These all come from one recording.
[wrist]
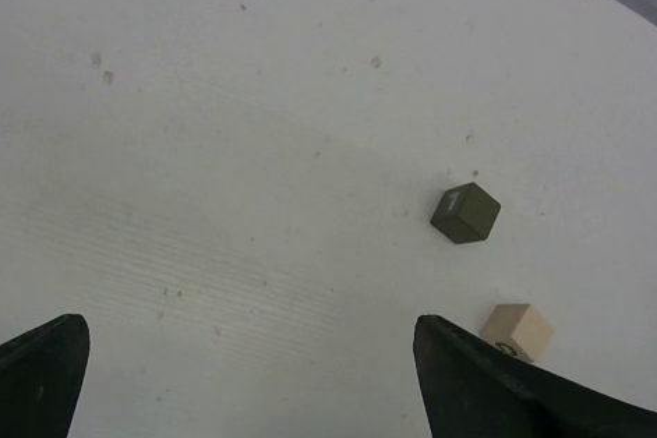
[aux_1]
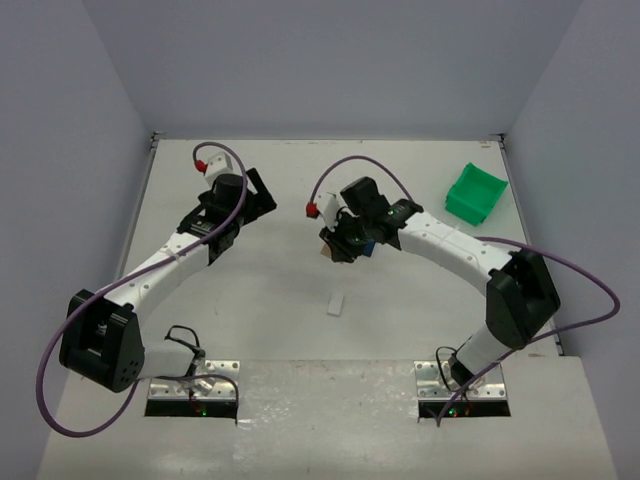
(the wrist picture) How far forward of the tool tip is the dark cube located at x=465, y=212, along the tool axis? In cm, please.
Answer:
Around 18.4 centimetres
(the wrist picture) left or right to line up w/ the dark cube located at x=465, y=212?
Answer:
Right
